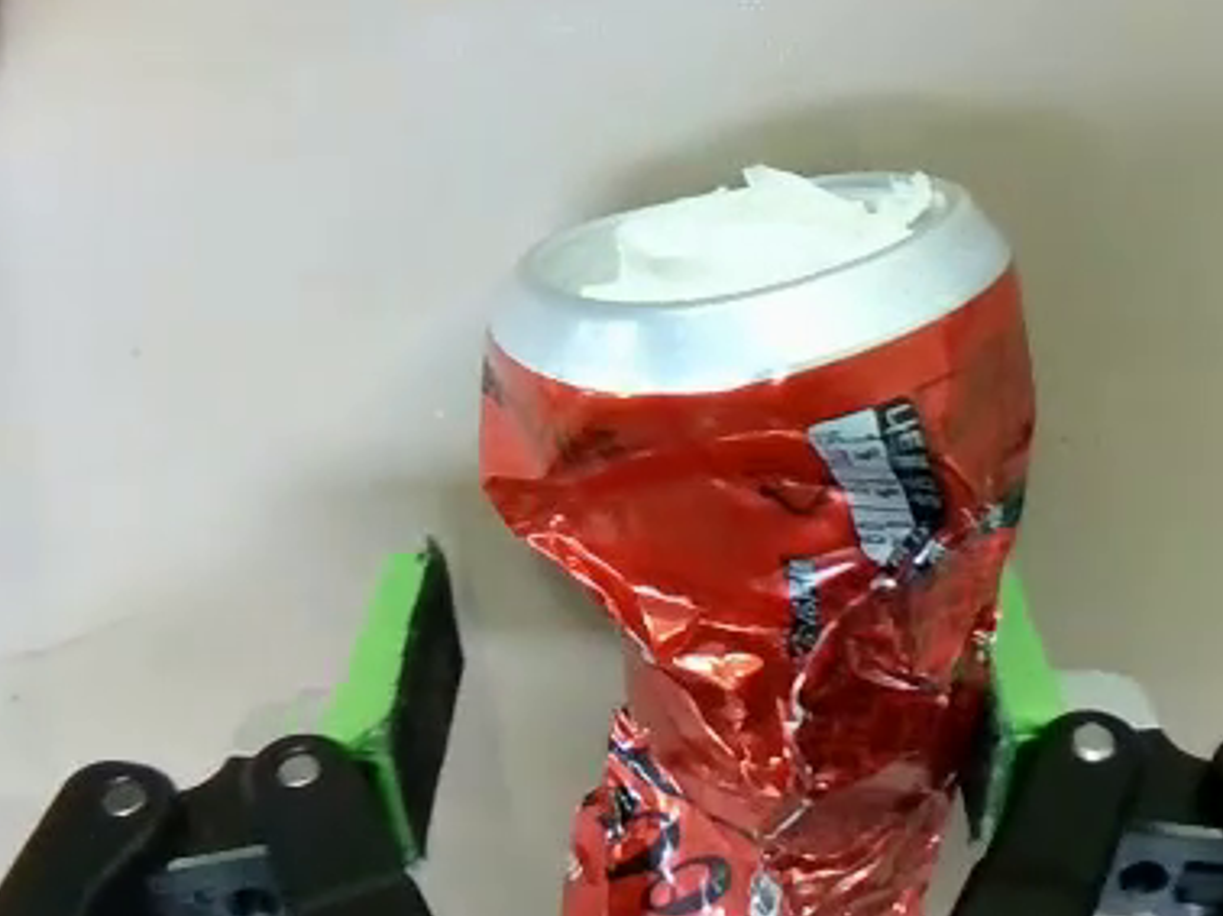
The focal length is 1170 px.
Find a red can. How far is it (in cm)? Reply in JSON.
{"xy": [758, 561], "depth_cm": 10.1}
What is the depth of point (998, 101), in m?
0.13
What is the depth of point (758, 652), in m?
0.10
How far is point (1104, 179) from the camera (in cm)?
13.5
